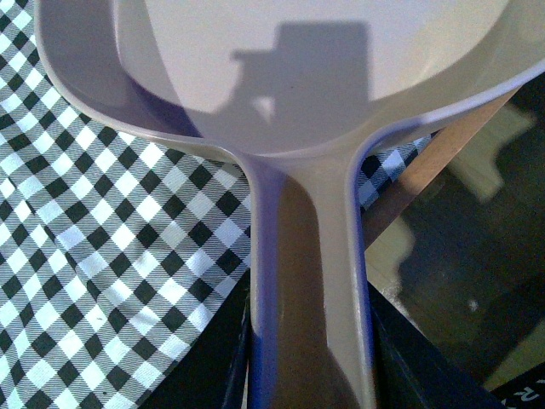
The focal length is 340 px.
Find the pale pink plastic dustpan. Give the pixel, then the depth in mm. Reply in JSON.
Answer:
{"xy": [408, 42], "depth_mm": 163}

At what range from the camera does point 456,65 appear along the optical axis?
15.3cm

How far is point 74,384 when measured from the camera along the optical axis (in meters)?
0.178

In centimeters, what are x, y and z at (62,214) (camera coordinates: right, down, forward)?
(-11.7, 0.3, 18.9)

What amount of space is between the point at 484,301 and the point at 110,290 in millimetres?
657

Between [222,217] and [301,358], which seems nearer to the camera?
[301,358]

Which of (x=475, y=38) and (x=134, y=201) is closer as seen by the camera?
(x=475, y=38)

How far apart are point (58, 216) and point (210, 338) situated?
15.9cm

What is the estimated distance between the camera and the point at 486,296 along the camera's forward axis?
24.22 inches

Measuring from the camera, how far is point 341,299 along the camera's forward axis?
0.084 m

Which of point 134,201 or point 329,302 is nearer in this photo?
point 329,302

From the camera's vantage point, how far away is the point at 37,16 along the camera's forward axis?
0.152 meters

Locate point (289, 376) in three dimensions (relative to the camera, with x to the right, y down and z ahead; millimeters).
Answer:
(4, 42, 85)

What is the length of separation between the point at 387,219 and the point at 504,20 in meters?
0.100

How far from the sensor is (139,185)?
18.6 cm

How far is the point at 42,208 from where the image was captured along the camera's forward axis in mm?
189

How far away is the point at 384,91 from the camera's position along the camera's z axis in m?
0.162

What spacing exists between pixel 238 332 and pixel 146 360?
0.415 ft
